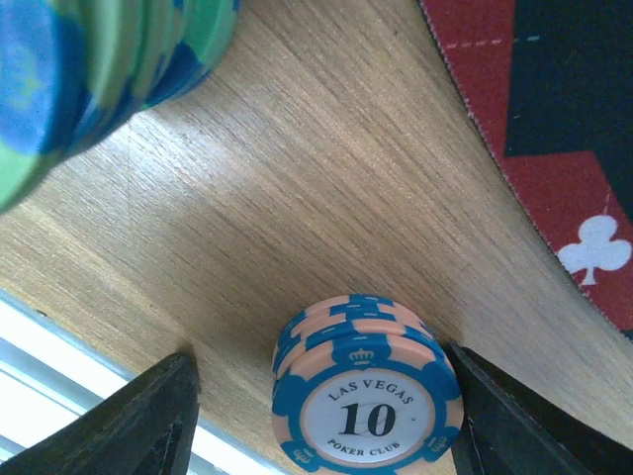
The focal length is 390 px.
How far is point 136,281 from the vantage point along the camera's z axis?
86mm

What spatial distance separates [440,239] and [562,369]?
4.9 centimetres

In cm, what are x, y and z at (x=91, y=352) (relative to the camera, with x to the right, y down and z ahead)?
(-5.5, 2.8, 9.4)

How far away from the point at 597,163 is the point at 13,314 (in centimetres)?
13.0

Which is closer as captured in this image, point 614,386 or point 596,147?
point 596,147

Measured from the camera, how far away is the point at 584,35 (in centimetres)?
6.5

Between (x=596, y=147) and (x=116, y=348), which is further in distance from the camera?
(x=116, y=348)

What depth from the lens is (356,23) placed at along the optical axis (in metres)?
0.067

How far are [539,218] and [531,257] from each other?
0.034 ft

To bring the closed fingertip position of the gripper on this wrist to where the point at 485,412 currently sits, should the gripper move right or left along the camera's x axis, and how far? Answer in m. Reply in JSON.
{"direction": "right", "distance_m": 0.033}

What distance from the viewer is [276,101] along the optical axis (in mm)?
72

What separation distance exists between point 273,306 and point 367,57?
55 mm

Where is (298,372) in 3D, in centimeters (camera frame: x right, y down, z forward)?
(-0.4, 2.6, 7.5)

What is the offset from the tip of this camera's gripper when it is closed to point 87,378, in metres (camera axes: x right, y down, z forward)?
(-0.059, 0.002, 0.001)

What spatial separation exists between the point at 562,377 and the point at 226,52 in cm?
10.7

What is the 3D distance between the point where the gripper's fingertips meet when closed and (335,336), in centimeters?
2.5

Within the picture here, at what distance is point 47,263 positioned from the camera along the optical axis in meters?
0.085

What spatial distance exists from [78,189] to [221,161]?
0.030 metres

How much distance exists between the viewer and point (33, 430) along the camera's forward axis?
0.104 m

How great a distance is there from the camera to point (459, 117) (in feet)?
0.238

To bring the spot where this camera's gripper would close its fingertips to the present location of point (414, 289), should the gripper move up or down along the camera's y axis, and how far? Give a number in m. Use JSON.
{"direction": "up", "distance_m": 0.022}

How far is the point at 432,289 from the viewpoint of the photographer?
0.284 ft

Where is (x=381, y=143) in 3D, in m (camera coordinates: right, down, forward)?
(0.012, -0.018, 0.075)

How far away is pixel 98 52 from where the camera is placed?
0.031 metres

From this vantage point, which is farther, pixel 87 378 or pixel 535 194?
pixel 87 378
